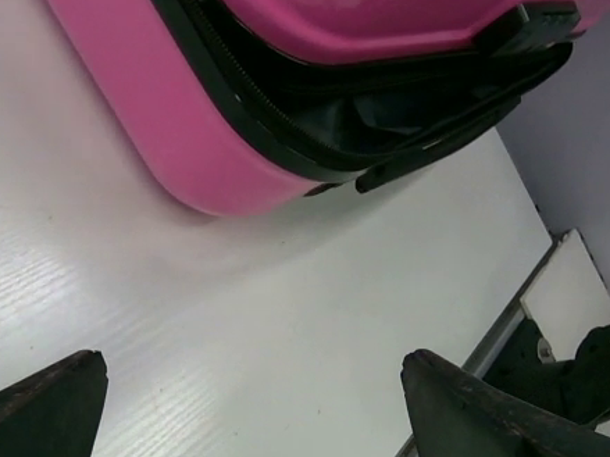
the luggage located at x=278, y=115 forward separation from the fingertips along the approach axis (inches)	4.7
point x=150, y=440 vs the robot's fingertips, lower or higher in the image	lower
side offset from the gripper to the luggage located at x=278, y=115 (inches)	0.3 to the right
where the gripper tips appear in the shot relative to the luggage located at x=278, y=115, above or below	below
